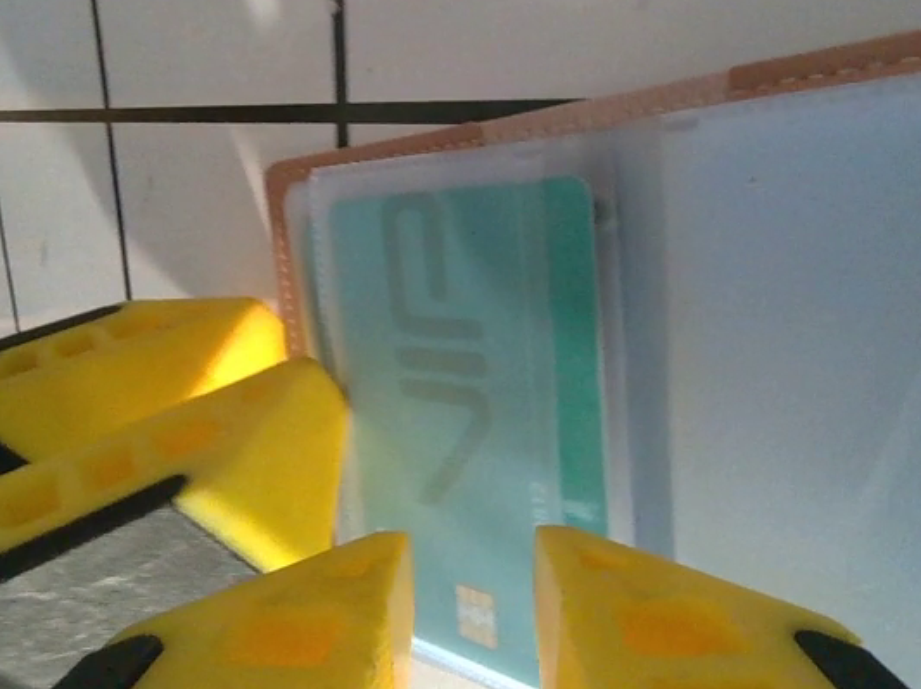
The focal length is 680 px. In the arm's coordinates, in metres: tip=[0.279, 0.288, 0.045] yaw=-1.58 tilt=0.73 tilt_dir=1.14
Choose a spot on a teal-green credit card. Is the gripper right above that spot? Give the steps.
Teal-green credit card: pixel (458, 292)
Where the gripper would land: (572, 494)
Error right in the image ≈ -0.019 m
Error up in the image ≈ 0.033 m
Image right, in the arm's axes = (cos(yaw), sin(yaw)) = (cos(-1.58), sin(-1.58)) = (-0.009, -1.000)
Image up, in the arm's axes = (-sin(yaw), cos(yaw)) = (1.000, -0.009)
Move = error right × image right + error up × image up = -0.019 × (-0.009, -1.000) + 0.033 × (1.000, -0.009) = (0.033, 0.019) m
New position = tip + move = (0.279, 0.288) + (0.033, 0.019) = (0.312, 0.307) m
Length of the move = √(0.033² + 0.019²) = 0.038 m
Lined up (within 0.02 m)? 0.038 ≥ 0.02, so no
